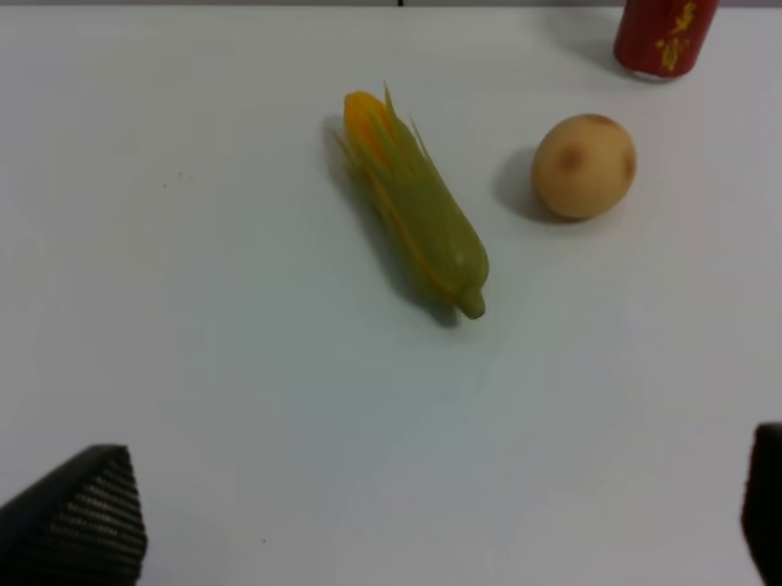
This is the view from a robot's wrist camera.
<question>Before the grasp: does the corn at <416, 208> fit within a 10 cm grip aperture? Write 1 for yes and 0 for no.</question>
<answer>1</answer>
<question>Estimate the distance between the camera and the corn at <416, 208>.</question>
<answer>roughly 43.8 cm</answer>
